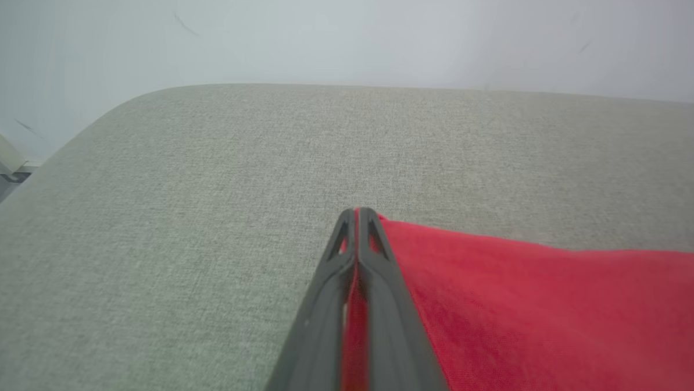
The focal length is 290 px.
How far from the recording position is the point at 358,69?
17.92 inches

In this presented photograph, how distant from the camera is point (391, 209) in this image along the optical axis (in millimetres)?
169

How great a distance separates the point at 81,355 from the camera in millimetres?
120

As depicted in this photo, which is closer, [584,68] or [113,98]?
[584,68]

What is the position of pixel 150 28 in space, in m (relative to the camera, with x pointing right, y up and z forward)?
(-0.303, 0.257, 0.437)

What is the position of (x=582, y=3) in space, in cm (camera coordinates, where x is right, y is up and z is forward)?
(31.0, 25.5, 35.6)

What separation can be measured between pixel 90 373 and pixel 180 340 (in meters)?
0.041

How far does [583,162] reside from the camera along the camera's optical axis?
19.9 cm

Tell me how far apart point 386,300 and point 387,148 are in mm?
161

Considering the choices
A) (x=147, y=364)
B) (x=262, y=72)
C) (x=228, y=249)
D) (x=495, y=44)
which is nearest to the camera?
(x=147, y=364)

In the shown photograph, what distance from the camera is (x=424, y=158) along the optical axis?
0.673ft

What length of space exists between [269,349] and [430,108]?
0.776 feet

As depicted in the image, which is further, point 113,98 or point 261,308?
point 113,98

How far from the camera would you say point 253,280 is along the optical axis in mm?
140

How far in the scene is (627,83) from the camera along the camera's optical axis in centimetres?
41.2

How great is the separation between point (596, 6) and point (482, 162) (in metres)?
0.361

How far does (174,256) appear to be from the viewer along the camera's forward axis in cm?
15.3
